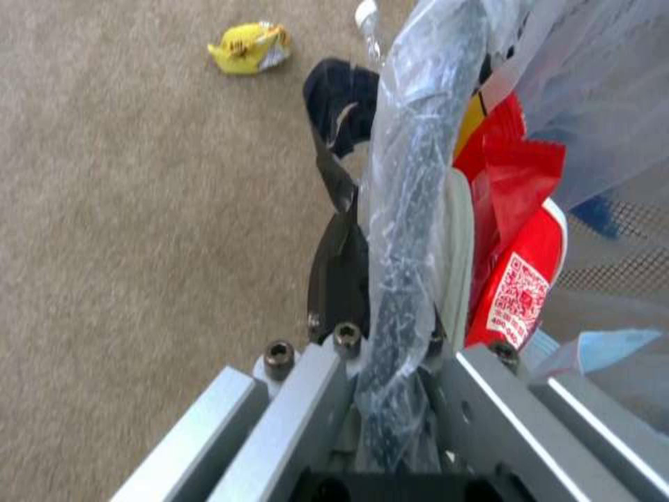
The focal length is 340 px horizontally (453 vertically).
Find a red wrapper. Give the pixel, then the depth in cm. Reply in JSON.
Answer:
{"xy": [516, 182], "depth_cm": 15.3}

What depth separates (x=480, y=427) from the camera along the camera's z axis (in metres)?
0.081

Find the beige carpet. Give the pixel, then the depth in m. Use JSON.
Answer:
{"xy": [139, 245], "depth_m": 0.344}

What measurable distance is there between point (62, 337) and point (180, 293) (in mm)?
104

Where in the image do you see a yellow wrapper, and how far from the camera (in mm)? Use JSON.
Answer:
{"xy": [248, 49], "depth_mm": 406}

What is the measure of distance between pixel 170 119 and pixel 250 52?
11.2 centimetres

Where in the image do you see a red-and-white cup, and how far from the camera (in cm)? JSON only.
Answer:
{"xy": [523, 286], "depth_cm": 16.1}

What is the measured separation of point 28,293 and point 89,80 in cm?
19.4

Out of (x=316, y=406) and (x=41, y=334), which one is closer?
(x=316, y=406)

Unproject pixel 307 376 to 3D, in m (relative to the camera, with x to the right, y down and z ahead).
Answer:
(-0.006, 0.022, 0.083)

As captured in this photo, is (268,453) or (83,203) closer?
(268,453)

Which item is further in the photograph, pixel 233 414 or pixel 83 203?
pixel 83 203

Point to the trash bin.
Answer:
(599,268)

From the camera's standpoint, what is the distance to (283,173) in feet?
1.297

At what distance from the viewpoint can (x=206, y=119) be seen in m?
0.401

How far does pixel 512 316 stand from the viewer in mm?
157

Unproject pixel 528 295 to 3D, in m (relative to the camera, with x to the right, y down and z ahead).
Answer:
(0.093, 0.015, 0.160)

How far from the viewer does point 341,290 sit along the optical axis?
12.0 centimetres

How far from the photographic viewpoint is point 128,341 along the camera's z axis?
316mm

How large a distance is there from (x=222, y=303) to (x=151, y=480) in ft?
0.952

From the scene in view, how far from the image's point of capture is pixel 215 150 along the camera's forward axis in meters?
0.390

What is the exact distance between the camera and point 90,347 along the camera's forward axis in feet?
1.014
